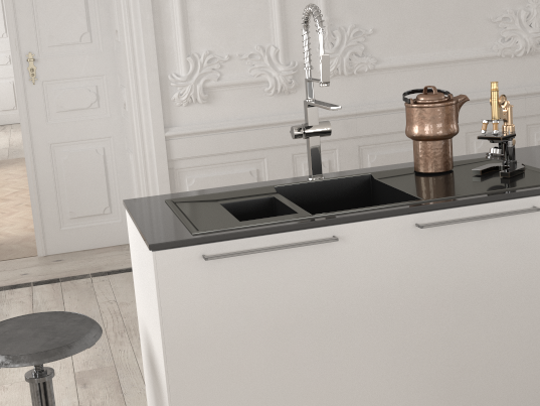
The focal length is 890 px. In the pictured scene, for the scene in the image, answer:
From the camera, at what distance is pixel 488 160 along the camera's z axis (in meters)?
3.09

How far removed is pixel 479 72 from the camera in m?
5.70

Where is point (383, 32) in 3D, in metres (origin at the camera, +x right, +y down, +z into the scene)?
(0.70, -1.05, 5.48)

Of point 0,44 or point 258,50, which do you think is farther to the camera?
point 0,44

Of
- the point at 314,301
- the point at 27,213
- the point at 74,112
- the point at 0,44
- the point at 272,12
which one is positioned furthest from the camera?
the point at 0,44

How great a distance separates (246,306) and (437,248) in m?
0.57

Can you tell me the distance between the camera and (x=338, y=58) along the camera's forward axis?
17.6ft

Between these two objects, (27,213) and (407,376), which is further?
(27,213)

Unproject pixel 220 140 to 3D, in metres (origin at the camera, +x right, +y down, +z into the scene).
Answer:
(-0.30, -0.37, 5.31)

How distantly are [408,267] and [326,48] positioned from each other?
3.04 meters

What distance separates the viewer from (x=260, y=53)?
17.3 ft

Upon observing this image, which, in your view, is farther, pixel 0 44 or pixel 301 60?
pixel 0 44

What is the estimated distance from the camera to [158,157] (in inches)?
205

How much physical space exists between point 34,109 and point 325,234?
3.57 meters

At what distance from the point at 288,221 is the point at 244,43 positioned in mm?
2987

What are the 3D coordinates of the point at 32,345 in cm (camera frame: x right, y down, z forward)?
(-68, 41, 254)

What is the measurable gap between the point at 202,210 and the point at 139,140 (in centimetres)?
259

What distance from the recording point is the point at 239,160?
5.38 metres

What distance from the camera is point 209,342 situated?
2418mm

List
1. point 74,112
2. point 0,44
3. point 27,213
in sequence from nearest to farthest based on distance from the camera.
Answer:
point 74,112
point 27,213
point 0,44

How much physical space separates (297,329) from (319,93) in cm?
314

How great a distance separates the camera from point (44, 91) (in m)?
5.55

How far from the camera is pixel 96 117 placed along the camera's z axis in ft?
18.6
